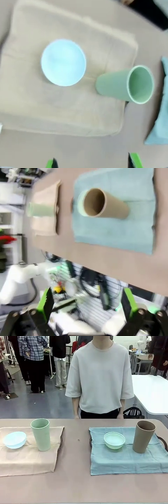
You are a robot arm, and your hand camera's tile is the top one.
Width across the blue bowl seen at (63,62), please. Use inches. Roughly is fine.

5 inches

